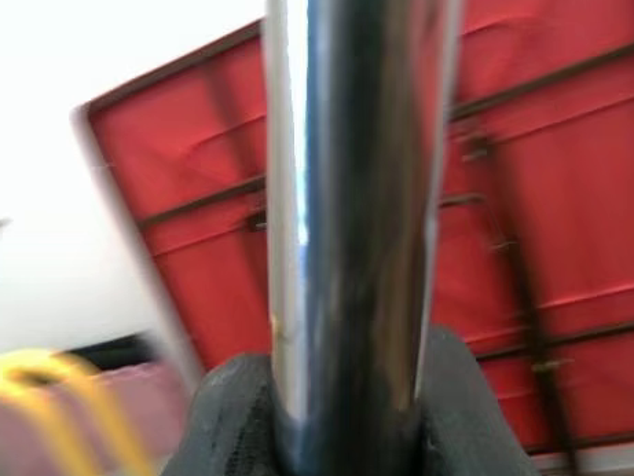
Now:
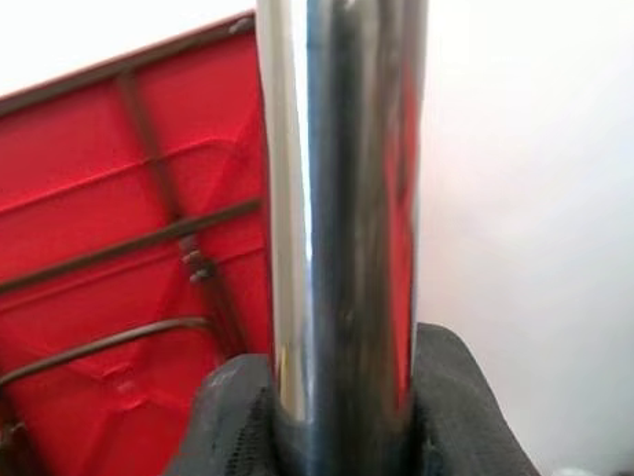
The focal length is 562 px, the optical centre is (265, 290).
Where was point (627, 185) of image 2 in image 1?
out of view
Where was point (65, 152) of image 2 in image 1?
hidden
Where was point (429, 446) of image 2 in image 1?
on the gripper
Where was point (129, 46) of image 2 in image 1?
out of view
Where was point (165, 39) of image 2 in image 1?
out of view
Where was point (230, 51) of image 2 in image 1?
out of view
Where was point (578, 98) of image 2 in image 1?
out of view
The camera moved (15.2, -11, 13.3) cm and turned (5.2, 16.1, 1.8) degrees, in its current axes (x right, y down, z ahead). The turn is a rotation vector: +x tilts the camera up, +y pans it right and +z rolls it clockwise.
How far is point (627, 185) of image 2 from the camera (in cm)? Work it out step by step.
Same point in image 1: out of view, so can't triangulate
Depth by eye ≈ 85.3 cm
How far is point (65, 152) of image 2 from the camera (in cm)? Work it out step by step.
Same point in image 1: hidden, so can't triangulate
Depth by eye ≈ 74.1 cm
